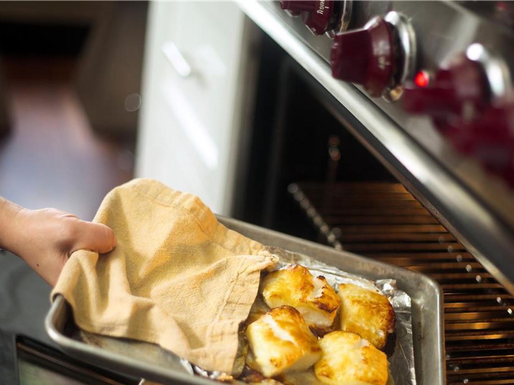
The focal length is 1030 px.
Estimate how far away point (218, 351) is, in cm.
79.4
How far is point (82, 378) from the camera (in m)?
0.90
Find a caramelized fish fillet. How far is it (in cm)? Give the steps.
Pixel: (302, 295)
Edge pixels: (266, 275), (336, 314)
Apparent size = sqrt((336 - 266)^2 + (314 - 275)^2) = 80 px
Real size ≈ 6.7 cm
Distance = focal length * real size / apparent size = 1030 * 6.7 / 80 = 86.3 cm
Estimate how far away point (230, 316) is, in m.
0.84
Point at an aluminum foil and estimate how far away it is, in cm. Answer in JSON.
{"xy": [398, 354], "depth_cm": 84.9}
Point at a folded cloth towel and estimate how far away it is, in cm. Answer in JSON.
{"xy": [169, 297], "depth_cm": 83.7}
